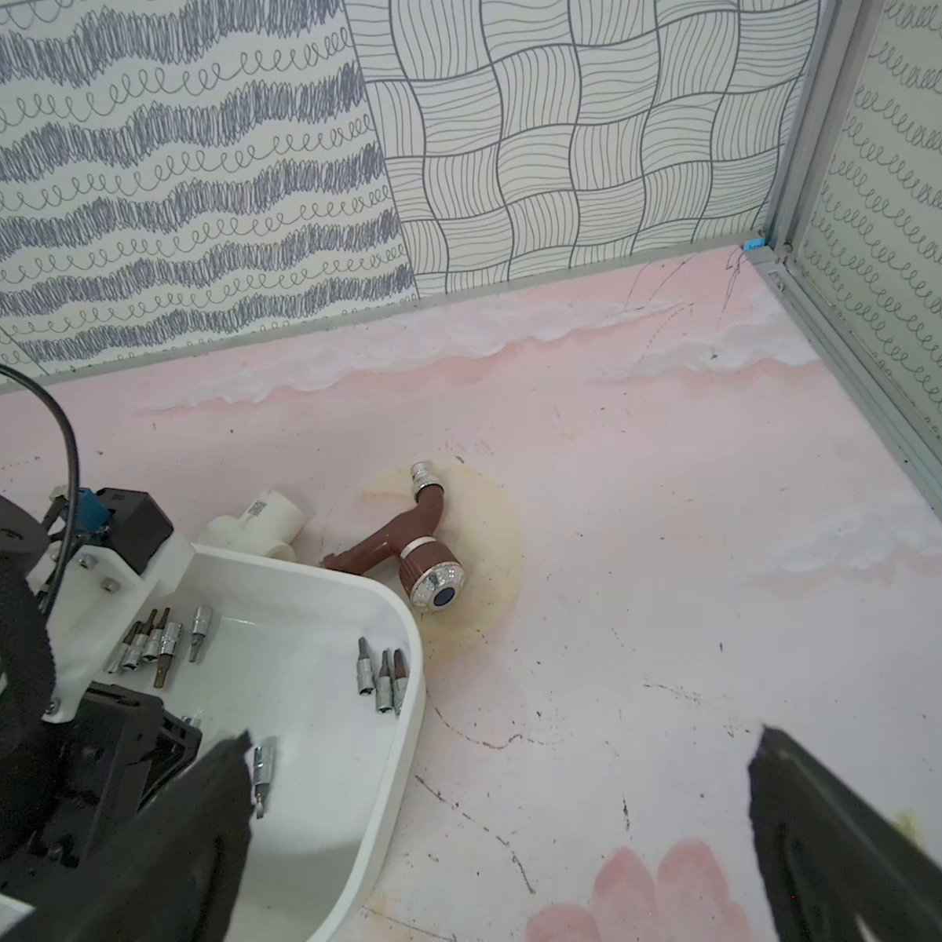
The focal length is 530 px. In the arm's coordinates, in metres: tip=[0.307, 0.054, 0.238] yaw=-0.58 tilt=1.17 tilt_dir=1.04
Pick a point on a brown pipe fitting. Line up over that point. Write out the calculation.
Brown pipe fitting: at (431, 574)
Spot straight below the gripper: (550, 874)
Error right in the image ≈ -0.064 m
Error up in the image ≈ 0.138 m
Image right, in the arm's axes = (cos(yaw), sin(yaw)) = (cos(-0.58), sin(-0.58)) = (0.836, -0.548)
Image up, in the arm's axes = (-sin(yaw), cos(yaw)) = (0.548, 0.836)
Move = error right × image right + error up × image up = -0.064 × (0.836, -0.548) + 0.138 × (0.548, 0.836) = (0.022, 0.150) m
Goal = tip + move = (0.307, 0.054) + (0.022, 0.150) = (0.329, 0.204) m
Distance to move = √(0.022² + 0.150²) = 0.152 m
Lined up already (within 0.02 m)? 0.152 ≥ 0.02, so no
